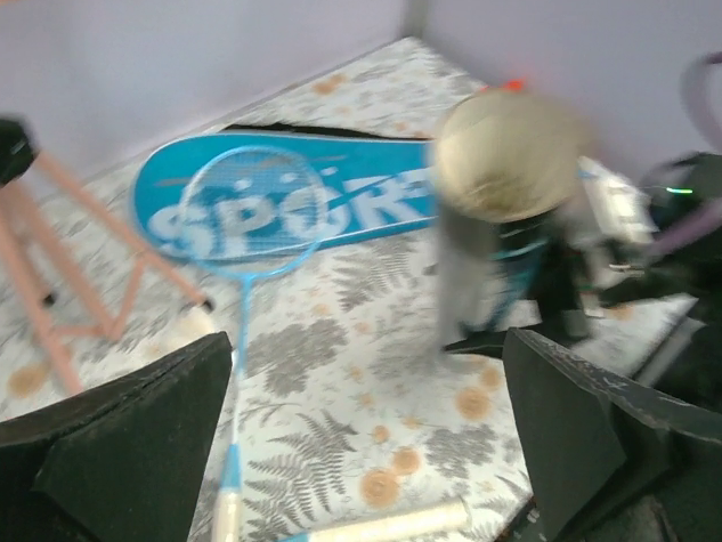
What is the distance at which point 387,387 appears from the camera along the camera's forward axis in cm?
57.7

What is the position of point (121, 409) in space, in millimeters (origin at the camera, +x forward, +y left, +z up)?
(86, 42, -24)

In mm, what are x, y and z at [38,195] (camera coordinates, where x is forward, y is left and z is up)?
(695, 453, 106)

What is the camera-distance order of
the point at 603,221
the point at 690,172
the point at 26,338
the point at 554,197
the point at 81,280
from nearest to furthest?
the point at 554,197, the point at 603,221, the point at 690,172, the point at 81,280, the point at 26,338

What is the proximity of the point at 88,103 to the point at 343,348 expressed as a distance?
1.553 ft

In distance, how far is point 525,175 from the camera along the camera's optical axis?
0.222 metres

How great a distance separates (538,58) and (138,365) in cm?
78.2

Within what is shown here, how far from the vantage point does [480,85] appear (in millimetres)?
917

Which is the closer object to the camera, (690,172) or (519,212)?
(519,212)

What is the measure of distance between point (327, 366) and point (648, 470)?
1.742 ft

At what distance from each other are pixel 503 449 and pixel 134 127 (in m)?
0.674

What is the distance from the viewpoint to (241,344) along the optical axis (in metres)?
0.595

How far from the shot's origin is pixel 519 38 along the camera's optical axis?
841 millimetres

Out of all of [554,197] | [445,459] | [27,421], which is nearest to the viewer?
[27,421]

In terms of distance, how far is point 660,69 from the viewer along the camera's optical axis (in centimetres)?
69.4

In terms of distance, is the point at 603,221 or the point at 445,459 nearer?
the point at 603,221

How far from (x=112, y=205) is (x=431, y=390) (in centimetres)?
51.0

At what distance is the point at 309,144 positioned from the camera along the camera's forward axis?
30.42 inches

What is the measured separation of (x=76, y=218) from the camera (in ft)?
2.239

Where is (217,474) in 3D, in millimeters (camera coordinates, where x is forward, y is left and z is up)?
(512, 150, -212)

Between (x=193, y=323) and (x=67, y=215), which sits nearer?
(x=193, y=323)

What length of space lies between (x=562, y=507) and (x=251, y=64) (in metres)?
0.829

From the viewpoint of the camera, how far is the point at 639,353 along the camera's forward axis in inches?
24.51
